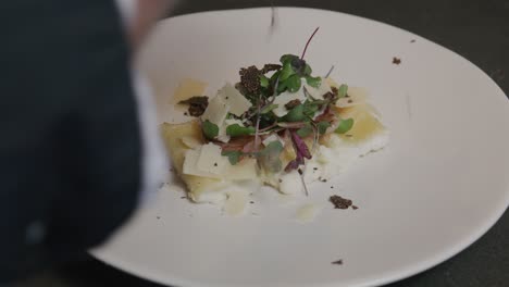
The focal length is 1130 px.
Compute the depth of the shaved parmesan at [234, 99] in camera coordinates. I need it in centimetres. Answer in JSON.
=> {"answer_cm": 71.6}
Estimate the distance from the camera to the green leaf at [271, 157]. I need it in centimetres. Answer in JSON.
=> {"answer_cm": 69.0}
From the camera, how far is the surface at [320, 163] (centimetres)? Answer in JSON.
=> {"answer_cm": 71.0}
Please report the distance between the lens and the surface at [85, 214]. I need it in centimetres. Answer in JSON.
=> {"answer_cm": 45.5}
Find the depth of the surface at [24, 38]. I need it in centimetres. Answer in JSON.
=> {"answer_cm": 43.0}
